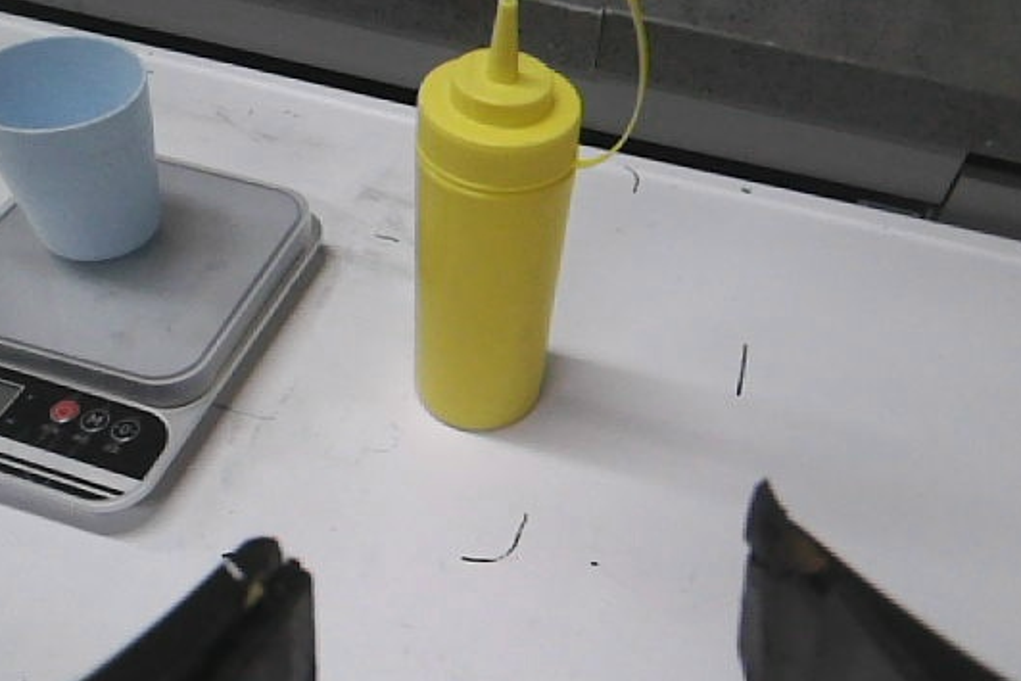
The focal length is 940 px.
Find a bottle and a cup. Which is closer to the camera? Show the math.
Bottle: pixel (498, 162), depth ~ 33.4 cm
Cup: pixel (58, 104), depth ~ 44.4 cm
Comparison: 33.4 < 44.4
Closer to the camera: bottle
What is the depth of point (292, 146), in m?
0.595
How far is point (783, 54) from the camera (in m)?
0.533
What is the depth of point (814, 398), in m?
0.484
